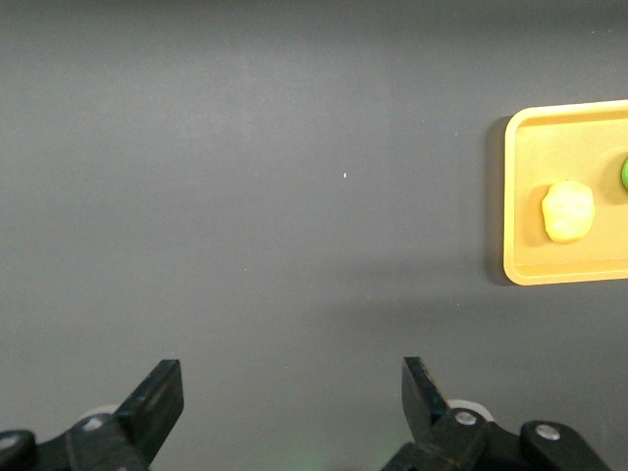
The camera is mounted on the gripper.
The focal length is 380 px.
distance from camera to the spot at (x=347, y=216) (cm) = 60.3
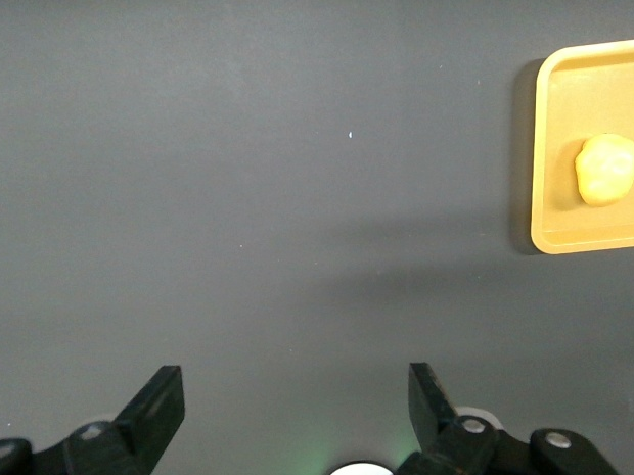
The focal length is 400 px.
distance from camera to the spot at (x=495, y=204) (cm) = 55.6
